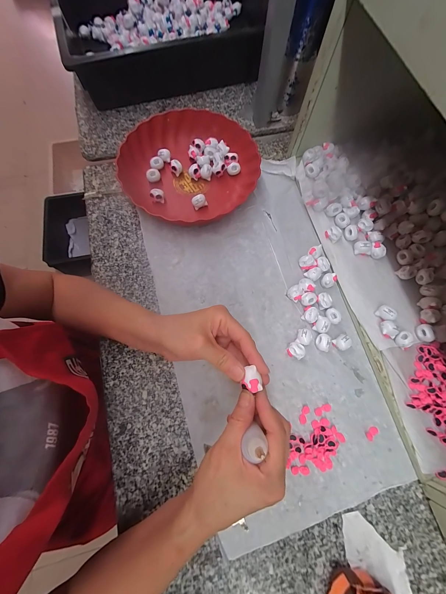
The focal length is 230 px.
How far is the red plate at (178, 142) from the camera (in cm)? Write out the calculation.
Edge pixels: (115, 164), (261, 164)
Actual span ≈ 26.9 cm
Span in pixels = 261 − 115 = 146 px
Depth = focal length × actual span / span in pixels = 230 × 26.9 / 146 = 42.4 cm
